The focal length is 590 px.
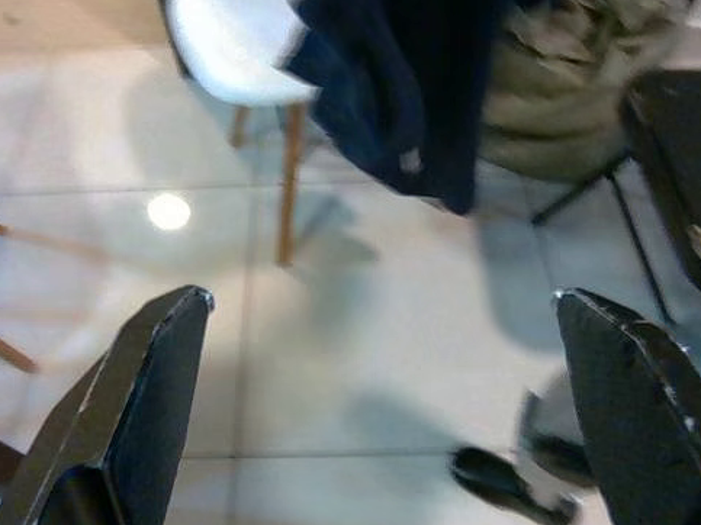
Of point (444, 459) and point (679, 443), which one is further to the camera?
point (444, 459)

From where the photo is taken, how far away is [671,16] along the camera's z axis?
38.55 inches

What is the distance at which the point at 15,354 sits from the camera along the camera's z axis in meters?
0.946

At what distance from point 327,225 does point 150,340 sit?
101.1 cm

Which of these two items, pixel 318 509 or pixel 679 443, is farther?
pixel 318 509

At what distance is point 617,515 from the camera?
9.3 cm

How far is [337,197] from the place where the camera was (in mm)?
1132

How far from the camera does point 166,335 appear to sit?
8.9 cm

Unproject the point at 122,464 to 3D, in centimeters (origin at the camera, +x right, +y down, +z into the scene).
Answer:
(-2.8, 2.5, 7.3)

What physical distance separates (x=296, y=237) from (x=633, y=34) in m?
0.672

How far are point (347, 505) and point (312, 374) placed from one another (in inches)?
7.79

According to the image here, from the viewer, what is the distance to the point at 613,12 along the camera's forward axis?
0.980 m

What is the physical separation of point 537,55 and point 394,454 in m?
0.722

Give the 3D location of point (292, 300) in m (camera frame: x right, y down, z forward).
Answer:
(-0.099, 0.065, 1.007)

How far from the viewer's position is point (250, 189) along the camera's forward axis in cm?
113.2

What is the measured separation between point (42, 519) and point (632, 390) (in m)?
0.079

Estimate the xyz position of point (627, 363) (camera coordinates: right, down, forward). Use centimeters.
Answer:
(4.2, 1.5, 9.0)

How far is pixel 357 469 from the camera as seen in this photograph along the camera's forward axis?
889mm

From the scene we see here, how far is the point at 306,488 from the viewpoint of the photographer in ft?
2.885

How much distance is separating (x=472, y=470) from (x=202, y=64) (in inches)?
27.45

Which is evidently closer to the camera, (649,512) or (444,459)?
(649,512)
